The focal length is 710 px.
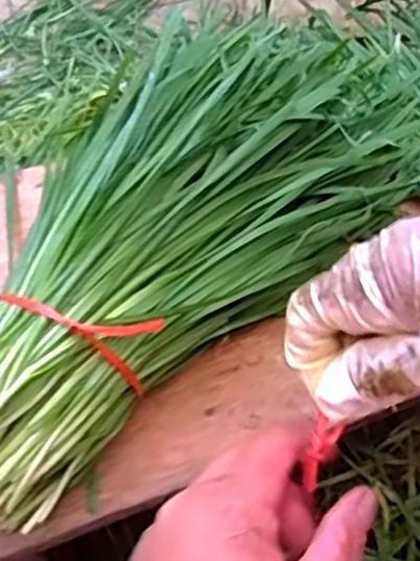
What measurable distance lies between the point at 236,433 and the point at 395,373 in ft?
0.825

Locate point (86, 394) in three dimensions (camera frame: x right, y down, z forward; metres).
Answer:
(-0.072, 0.067, 0.435)

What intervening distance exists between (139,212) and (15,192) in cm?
16.8

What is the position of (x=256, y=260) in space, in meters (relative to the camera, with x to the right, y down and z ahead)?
(0.033, -0.015, 0.486)

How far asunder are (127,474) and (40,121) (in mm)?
416

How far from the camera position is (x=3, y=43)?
105.6cm

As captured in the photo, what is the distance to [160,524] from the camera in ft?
0.886

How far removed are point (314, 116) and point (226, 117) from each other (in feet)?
0.211

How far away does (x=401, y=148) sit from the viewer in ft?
1.884

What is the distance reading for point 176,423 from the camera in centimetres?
49.0

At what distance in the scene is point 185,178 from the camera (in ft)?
1.570

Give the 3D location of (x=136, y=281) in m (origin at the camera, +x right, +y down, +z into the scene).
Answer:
(-0.045, 0.000, 0.449)

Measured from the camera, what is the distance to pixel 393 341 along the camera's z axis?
0.257m

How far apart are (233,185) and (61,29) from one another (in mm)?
686

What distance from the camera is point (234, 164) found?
0.491 metres

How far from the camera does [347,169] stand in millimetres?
496

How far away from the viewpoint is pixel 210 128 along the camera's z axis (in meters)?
0.501

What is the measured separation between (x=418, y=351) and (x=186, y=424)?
269 millimetres
